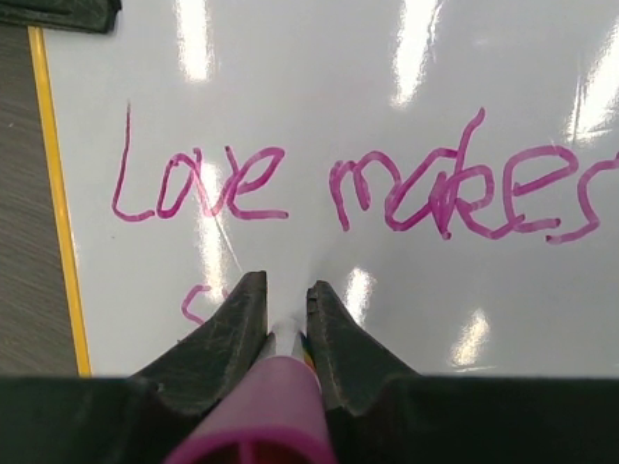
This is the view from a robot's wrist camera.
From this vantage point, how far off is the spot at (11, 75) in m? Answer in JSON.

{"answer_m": 0.398}

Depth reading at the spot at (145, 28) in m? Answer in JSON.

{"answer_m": 0.188}

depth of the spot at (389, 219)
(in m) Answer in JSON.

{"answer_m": 0.182}

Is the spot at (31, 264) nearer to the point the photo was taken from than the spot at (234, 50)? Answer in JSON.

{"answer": false}

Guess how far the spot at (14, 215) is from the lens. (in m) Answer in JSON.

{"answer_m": 0.367}

